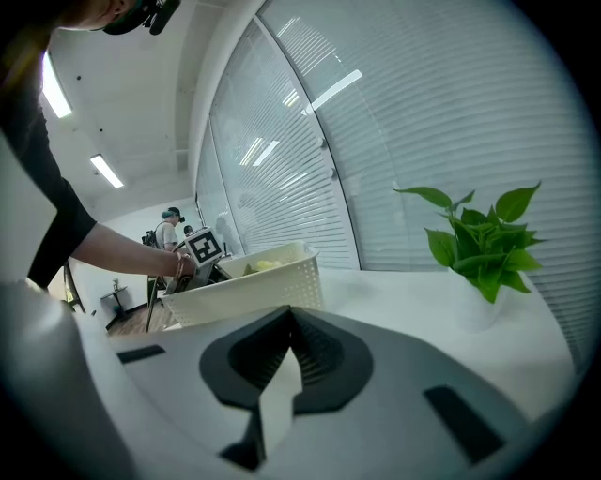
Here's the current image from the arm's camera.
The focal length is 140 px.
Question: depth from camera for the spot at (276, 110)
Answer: 50 cm.

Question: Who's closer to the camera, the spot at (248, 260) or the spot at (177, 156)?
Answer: The spot at (248, 260).

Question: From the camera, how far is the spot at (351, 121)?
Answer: It's 33 cm away.

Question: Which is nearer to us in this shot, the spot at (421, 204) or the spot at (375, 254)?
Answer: It's the spot at (421, 204).

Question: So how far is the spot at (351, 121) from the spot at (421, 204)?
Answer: roughly 30 cm

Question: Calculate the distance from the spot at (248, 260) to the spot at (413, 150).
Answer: Straight line: 57 cm.

